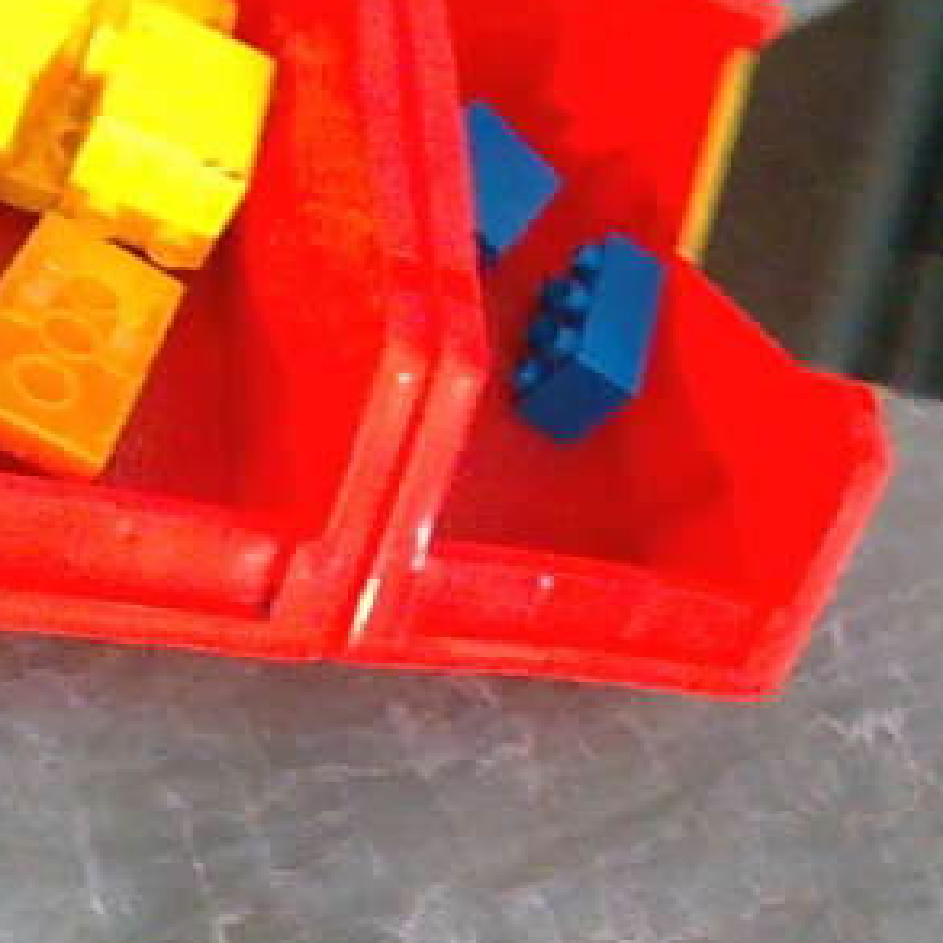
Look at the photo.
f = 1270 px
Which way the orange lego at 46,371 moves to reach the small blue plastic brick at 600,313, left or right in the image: right.
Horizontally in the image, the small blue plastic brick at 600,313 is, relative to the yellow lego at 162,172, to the right.
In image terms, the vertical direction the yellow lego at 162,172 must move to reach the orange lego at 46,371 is down.
